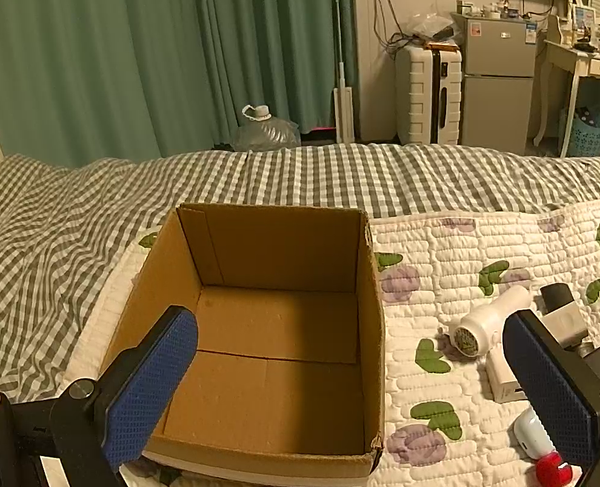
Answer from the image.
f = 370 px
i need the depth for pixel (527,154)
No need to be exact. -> Maybe 73 in.
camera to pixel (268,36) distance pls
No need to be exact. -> It's about 76 in away.
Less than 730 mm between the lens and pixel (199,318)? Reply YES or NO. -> YES
